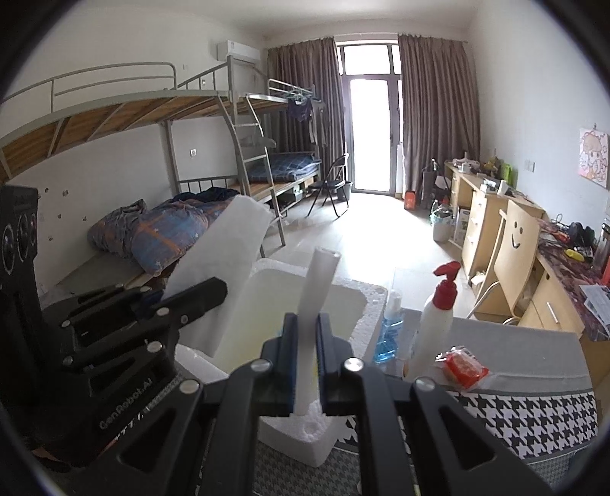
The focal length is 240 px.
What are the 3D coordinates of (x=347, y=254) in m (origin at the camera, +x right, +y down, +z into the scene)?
(0.370, -0.047, 2.003)

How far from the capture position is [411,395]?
6.0 centimetres

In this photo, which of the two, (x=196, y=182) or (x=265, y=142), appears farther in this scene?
(x=196, y=182)

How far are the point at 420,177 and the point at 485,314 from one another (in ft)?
7.596

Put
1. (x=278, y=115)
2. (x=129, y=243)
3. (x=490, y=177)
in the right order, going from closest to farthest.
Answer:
(x=129, y=243) < (x=490, y=177) < (x=278, y=115)

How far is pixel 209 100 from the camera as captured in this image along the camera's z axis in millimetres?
1410

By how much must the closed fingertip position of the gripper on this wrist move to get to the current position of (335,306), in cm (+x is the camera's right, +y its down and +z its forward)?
(3.2, 1.3, 12.0)

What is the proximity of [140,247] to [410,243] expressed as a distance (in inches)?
85.73

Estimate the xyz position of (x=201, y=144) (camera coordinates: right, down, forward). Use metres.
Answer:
(-1.219, -1.361, 2.317)

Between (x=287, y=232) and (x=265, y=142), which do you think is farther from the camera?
(x=287, y=232)

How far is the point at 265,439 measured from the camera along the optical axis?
0.598 feet

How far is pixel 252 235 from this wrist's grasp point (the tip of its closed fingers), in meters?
0.070

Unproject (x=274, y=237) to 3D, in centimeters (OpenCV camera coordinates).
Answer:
(-31.2, -23.3, 235.6)

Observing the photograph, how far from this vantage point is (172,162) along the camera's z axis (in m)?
1.992

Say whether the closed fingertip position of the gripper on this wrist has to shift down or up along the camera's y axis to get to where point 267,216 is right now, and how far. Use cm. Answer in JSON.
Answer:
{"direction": "up", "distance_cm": 6.8}

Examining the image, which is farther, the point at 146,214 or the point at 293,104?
the point at 293,104

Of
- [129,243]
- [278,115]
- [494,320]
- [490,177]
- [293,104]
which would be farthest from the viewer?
[278,115]

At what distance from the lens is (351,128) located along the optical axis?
10.098 feet

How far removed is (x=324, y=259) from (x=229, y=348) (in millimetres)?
205

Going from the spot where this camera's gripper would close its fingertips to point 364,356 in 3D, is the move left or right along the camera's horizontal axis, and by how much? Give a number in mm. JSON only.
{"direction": "right", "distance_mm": 45}

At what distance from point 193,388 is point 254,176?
114.38 inches

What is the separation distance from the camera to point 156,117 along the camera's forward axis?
1.510 meters

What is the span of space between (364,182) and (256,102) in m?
2.131

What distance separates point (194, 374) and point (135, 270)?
1310mm

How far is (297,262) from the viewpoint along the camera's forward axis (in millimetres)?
1937

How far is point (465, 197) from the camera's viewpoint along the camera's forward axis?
6.010ft

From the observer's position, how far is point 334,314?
252 mm
